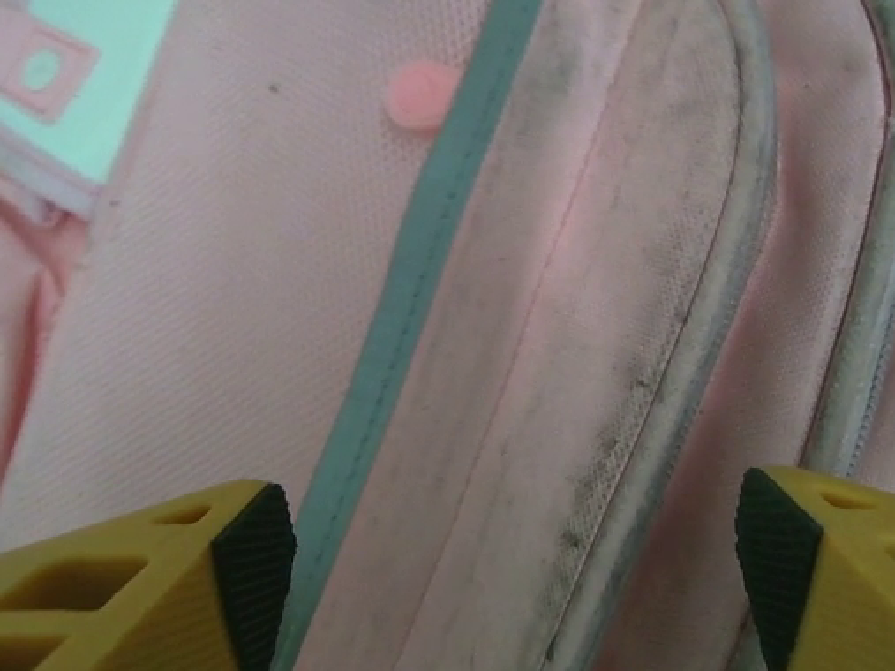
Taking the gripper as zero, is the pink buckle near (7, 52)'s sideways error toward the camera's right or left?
Left.
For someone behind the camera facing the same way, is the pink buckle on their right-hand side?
No.
